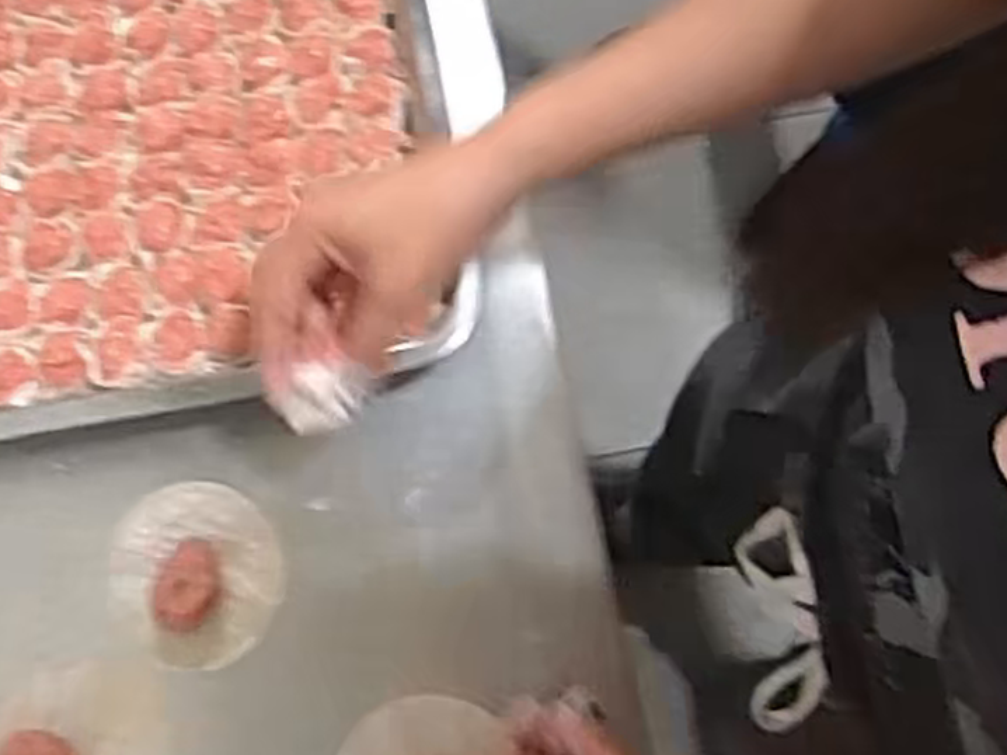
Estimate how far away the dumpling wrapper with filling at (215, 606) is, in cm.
53.2
